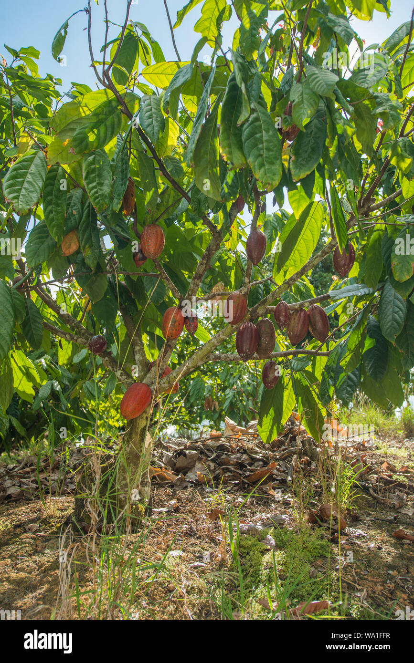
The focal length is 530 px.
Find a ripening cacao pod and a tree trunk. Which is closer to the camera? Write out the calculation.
Ripening cacao pod: at (247, 340), depth ~ 210.2 cm
Tree trunk: at (118, 482), depth ~ 234.4 cm
Depths: 210.2 < 234.4
Closer to the camera: ripening cacao pod
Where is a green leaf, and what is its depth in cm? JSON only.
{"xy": [208, 157], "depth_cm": 152.9}
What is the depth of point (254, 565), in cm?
201.9
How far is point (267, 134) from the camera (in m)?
1.374
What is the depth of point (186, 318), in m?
2.221
